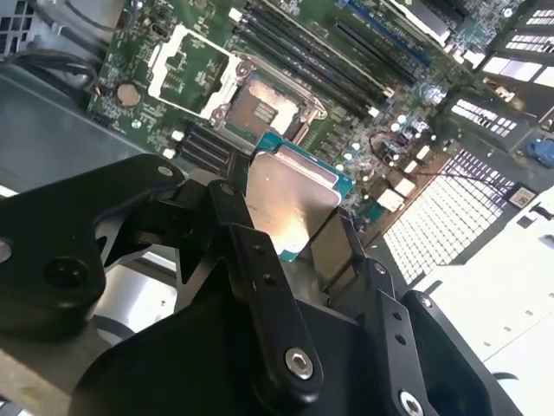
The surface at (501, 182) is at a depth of 247 mm.
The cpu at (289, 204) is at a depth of 146 mm.
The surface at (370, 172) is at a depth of 354 mm.
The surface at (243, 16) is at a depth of 281 mm.
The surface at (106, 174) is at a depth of 91 mm.
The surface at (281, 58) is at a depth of 300 mm.
